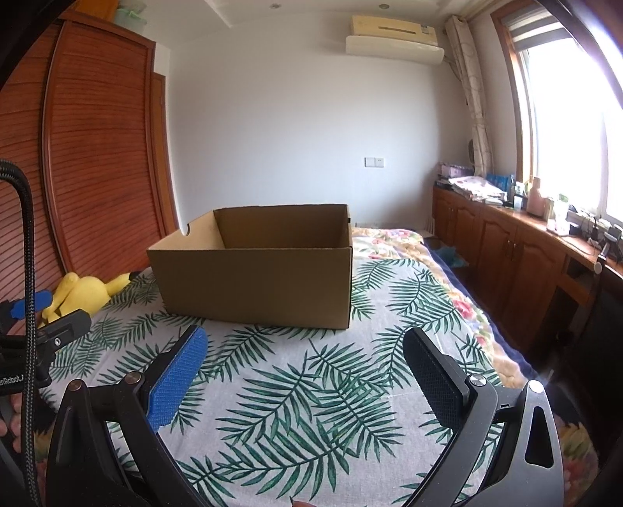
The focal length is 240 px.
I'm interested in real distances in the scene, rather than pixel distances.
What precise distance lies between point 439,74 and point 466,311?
2139 millimetres

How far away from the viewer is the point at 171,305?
34.7 centimetres

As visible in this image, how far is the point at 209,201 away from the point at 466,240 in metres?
2.233

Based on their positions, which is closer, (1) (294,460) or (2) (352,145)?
(1) (294,460)

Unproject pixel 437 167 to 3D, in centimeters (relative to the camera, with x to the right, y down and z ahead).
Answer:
(121.4, -82.8, 184.9)

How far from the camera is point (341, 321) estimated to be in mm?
307

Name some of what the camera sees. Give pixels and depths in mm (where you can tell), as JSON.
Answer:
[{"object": "open brown cardboard box", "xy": [257, 281], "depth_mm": 294}, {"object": "yellow plush toy", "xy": [84, 293]}, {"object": "leaf-print bedspread", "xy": [312, 390], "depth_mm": 227}, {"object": "black cable", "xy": [27, 273]}]

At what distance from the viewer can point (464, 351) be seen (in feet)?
0.791

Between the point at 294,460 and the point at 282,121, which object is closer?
the point at 294,460

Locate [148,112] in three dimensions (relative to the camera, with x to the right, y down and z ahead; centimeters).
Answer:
(-86.7, -80.4, 93.5)

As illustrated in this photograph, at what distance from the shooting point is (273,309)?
1.024 ft

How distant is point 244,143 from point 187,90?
2.790 ft

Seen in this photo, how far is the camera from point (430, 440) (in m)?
0.149

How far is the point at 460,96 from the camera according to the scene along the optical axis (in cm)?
151.8

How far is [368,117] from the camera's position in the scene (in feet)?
5.705

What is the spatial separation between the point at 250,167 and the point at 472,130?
6.404 feet

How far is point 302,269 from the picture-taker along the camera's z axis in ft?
0.911

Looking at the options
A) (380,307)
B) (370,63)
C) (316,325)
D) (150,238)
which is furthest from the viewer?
(370,63)
